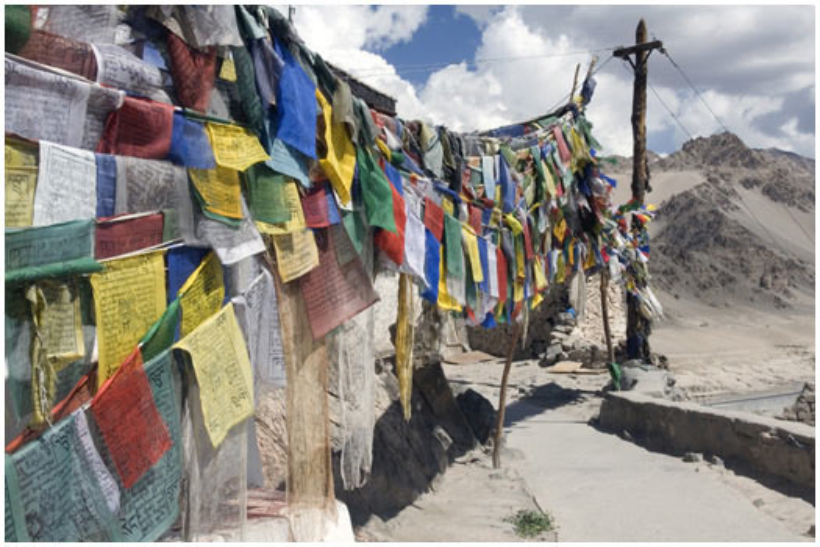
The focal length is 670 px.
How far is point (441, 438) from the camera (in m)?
6.324
